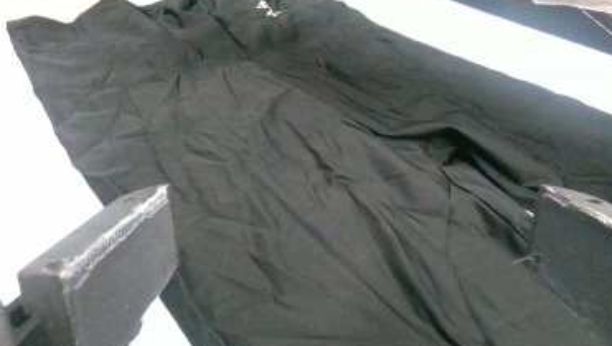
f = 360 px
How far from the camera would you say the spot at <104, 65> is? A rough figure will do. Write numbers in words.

twenty-seven centimetres

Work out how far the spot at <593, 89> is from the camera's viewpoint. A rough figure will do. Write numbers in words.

thirty-six centimetres

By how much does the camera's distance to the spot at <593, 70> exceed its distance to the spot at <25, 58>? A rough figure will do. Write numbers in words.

fourteen centimetres

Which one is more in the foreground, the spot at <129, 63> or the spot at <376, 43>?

the spot at <129, 63>

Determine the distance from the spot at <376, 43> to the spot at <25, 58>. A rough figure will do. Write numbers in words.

thirty centimetres

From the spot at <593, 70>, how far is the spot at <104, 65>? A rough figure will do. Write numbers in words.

fifty-one centimetres

